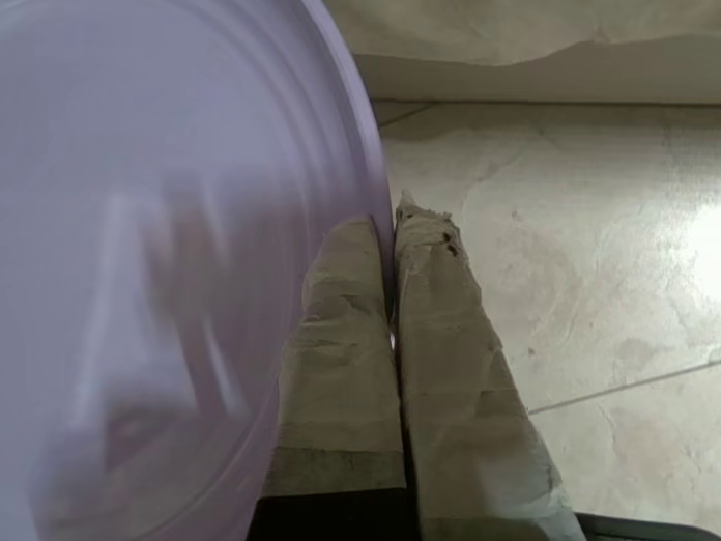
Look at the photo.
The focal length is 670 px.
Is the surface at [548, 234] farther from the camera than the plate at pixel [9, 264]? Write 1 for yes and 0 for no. 1
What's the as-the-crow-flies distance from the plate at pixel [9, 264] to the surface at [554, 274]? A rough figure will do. about 553mm
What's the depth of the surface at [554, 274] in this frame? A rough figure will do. about 653mm
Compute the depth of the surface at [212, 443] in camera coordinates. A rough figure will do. about 165mm
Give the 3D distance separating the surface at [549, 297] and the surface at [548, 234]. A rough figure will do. about 61mm
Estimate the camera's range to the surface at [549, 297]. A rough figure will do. about 654mm
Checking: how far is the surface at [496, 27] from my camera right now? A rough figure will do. about 325mm
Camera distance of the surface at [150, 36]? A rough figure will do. about 158mm
